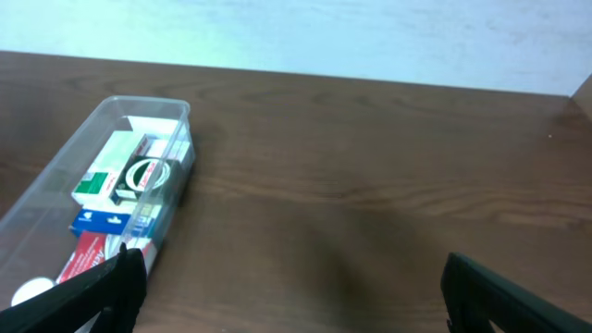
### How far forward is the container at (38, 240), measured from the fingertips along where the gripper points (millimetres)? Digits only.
207

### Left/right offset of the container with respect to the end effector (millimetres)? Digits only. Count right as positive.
-301

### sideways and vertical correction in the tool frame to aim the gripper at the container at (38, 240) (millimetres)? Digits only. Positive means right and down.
-301, 155

